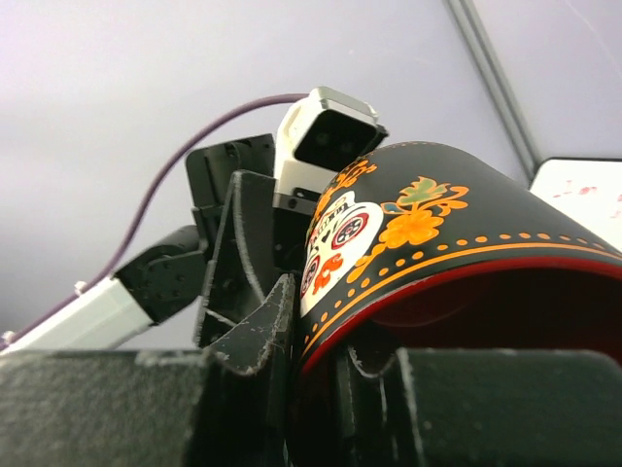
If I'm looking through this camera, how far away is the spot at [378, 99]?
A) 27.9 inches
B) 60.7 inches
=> A
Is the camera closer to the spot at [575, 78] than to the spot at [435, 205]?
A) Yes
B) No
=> B
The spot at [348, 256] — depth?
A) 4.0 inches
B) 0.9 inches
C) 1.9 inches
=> A
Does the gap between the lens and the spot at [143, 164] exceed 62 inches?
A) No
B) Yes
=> A
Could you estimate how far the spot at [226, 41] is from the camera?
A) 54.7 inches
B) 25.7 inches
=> B
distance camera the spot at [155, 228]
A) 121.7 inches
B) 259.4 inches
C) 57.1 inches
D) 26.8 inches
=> D
